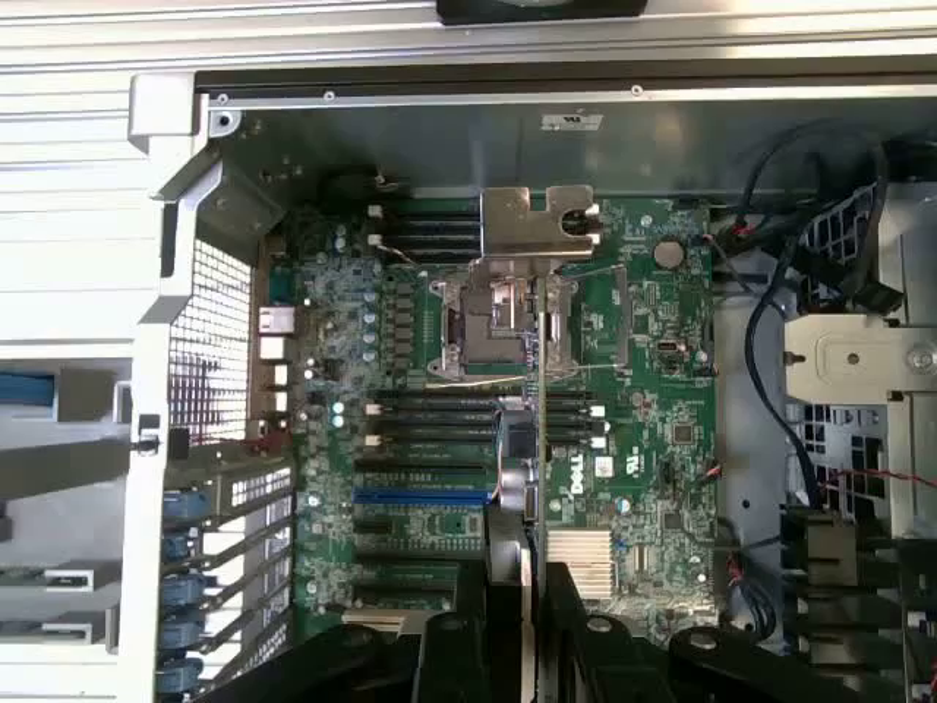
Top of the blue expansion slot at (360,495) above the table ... 0.7 inches
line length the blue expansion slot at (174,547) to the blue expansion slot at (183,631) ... 1.6 inches
